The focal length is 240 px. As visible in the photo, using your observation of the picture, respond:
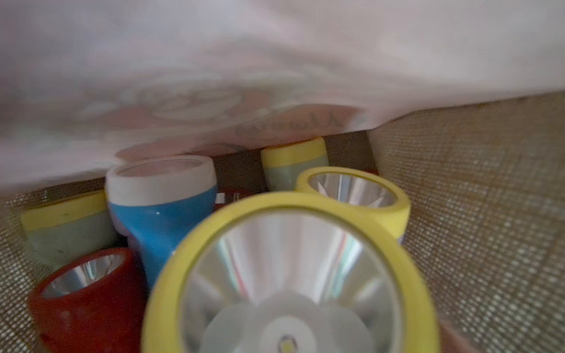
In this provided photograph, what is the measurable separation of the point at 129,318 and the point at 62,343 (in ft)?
0.085

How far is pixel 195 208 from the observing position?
0.114 m

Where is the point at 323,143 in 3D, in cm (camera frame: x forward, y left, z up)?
(16.2, -2.8, 2.1)

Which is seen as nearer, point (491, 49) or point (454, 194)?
point (491, 49)

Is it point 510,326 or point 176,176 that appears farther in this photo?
point 176,176

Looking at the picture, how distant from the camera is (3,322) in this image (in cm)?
10.7

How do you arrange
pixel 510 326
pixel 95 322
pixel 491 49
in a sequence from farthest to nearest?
pixel 95 322 > pixel 510 326 > pixel 491 49

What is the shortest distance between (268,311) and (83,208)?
5.03 inches

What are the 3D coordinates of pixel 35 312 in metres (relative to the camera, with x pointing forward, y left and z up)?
(0.113, 0.111, -0.057)

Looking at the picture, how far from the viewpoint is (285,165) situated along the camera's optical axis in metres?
0.151

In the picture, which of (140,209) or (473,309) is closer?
(473,309)

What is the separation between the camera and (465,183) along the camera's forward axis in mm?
91

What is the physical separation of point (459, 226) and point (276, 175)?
98 millimetres

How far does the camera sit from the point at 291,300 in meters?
0.083

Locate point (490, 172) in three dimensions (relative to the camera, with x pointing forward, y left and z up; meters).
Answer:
(0.081, -0.071, 0.001)

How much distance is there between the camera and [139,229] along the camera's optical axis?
0.110m

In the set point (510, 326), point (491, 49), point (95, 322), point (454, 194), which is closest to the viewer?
point (491, 49)

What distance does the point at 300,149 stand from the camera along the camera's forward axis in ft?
0.493

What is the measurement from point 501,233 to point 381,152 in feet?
0.280

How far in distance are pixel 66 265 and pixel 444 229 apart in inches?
7.69

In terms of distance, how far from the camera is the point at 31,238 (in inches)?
5.29

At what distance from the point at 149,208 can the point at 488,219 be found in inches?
5.07

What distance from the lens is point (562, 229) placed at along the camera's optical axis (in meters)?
0.061
